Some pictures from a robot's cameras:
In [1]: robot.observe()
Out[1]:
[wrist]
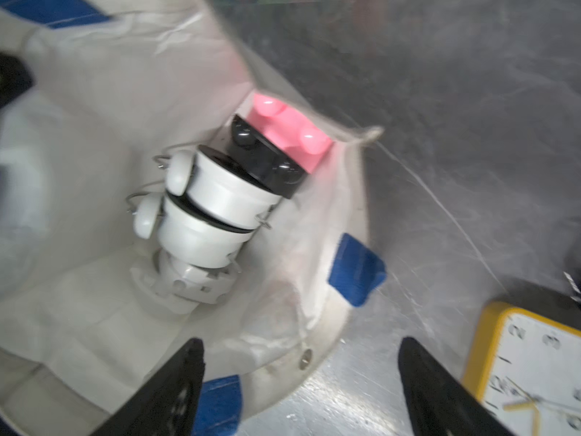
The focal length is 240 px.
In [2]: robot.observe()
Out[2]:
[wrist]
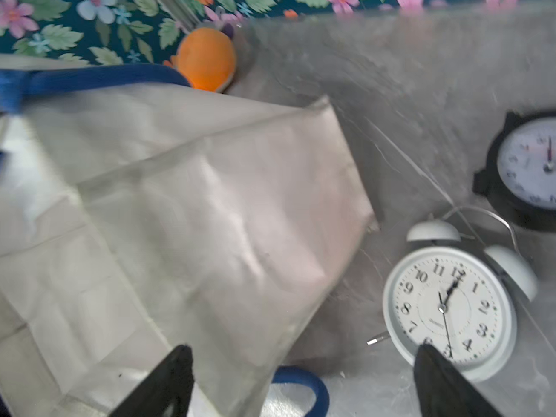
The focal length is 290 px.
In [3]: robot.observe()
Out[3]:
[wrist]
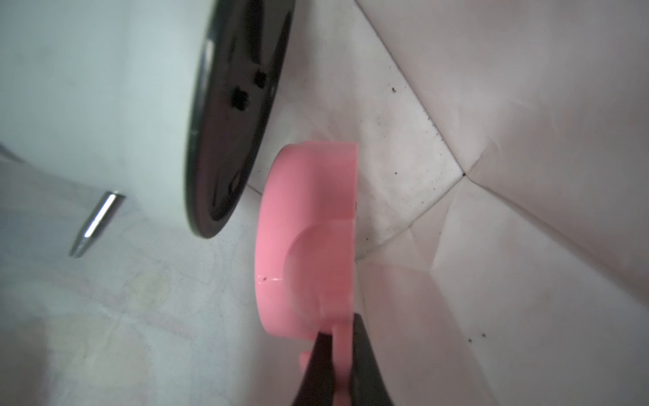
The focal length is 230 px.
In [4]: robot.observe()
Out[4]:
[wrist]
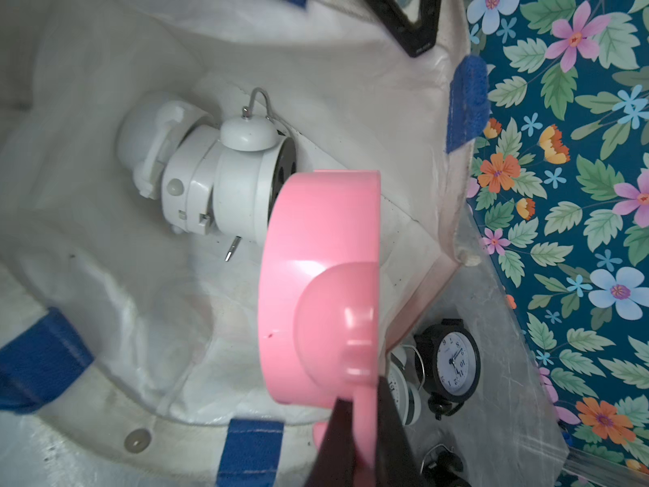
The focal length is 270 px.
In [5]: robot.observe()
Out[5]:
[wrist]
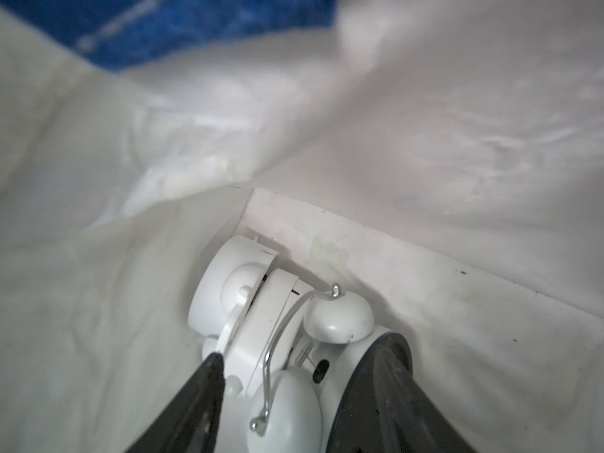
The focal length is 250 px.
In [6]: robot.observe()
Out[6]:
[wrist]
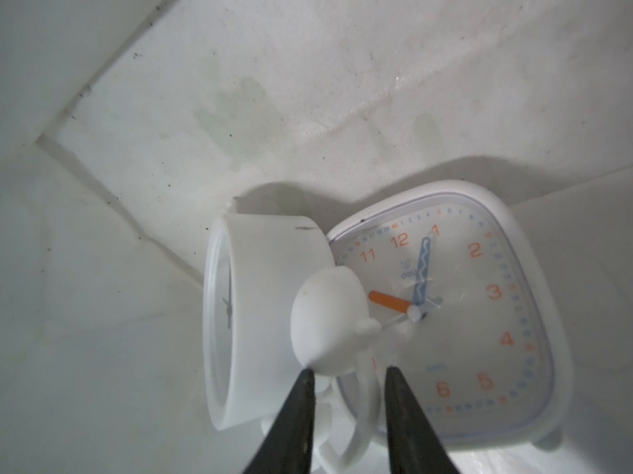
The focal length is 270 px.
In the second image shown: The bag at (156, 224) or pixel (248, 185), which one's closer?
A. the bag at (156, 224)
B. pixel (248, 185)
A
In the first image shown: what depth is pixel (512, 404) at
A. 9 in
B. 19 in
A
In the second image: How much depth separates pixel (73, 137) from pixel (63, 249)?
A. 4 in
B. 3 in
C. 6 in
C
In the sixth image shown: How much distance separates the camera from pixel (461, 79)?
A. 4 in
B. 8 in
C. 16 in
A
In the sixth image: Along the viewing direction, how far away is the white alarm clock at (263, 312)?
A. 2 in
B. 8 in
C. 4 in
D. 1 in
C
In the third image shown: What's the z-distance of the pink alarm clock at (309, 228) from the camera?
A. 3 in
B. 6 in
A
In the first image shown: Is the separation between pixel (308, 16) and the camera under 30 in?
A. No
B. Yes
B
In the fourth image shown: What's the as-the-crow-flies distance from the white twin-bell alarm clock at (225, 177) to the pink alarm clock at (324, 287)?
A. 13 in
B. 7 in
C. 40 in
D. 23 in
B
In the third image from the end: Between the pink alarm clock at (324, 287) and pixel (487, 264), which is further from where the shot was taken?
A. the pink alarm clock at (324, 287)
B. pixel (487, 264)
B
